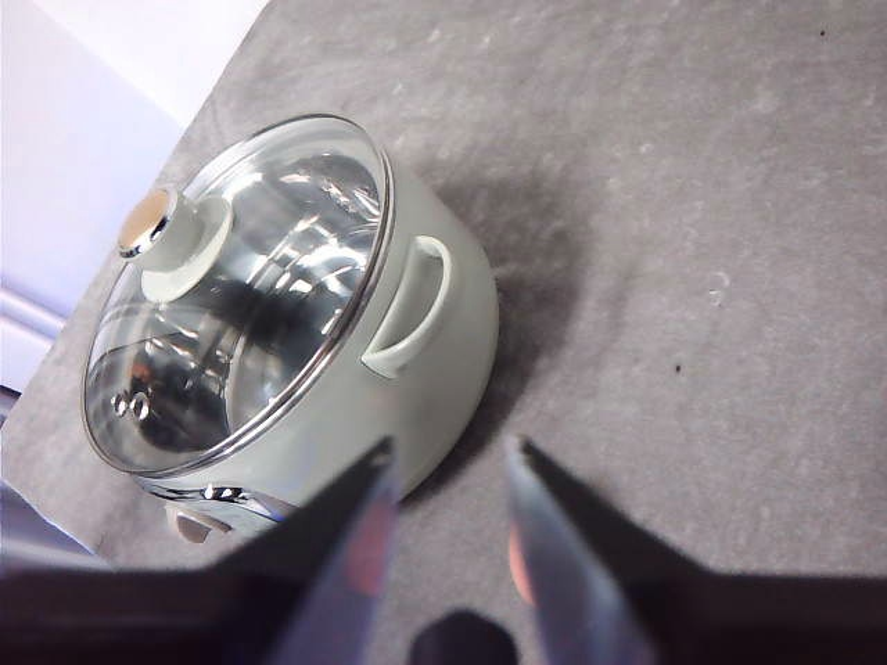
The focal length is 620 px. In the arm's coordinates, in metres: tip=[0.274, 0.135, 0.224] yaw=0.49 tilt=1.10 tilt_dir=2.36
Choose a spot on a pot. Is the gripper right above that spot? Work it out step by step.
Pot: at (300, 315)
Spot straight below the gripper: (679, 640)
Gap right in the image ≈ -0.228 m
Gap up in the image ≈ 0.237 m
Image right, in the arm's axes = (cos(yaw), sin(yaw)) = (cos(0.49), sin(0.49)) = (0.882, 0.471)
Image up, in the arm's axes = (-sin(yaw), cos(yaw)) = (-0.471, 0.882)
Move = gap right × image right + gap up × image up = -0.228 × (0.882, 0.471) + 0.237 × (-0.471, 0.882) = (-0.313, 0.102) m
Target = tip + move = (0.274, 0.135) + (-0.313, 0.102) = (-0.039, 0.237) m
Length of the move = √((-0.313)² + 0.102²) = 0.329 m
Lined up (within 0.02 m)? 0.329 ≥ 0.02, so no
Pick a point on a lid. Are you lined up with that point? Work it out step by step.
Lid: at (241, 287)
Spot straight below the gripper: (679, 640)
Gap right in the image ≈ -0.254 m
Gap up in the image ≈ 0.248 m
Image right, in the arm's axes = (cos(yaw), sin(yaw)) = (cos(0.49), sin(0.49)) = (0.882, 0.471)
Image up, in the arm's axes = (-sin(yaw), cos(yaw)) = (-0.471, 0.882)
Move = gap right × image right + gap up × image up = -0.254 × (0.882, 0.471) + 0.248 × (-0.471, 0.882) = (-0.341, 0.099) m
Target = tip + move = (0.274, 0.135) + (-0.341, 0.099) = (-0.067, 0.234) m
Length of the move = √((-0.341)² + 0.099²) = 0.355 m
Lined up (within 0.02 m)? 0.355 ≥ 0.02, so no
